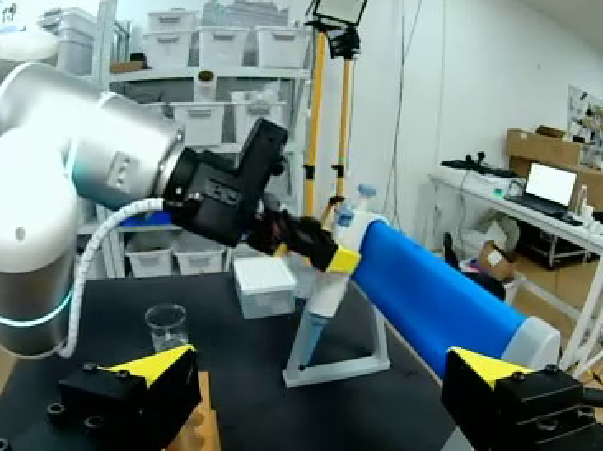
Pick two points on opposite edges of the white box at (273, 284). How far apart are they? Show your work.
Real span ≈ 11.3 cm
Endpoints: (236, 290), (296, 281)
Span in the image = √((296 − 236)² + (290 − 281)²) = 61 px
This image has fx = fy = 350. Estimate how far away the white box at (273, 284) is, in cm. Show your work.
Distance from the camera = focal length × real span ÷ span in the image = 350 × 11.3 ÷ 61 = 64.8 cm
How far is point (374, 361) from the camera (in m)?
0.511
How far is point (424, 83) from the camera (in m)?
2.562
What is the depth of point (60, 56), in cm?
131.2
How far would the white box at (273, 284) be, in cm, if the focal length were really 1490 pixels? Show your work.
Distance from the camera = focal length × real span ÷ span in the image = 1490 × 11.3 ÷ 61 = 276.0 cm
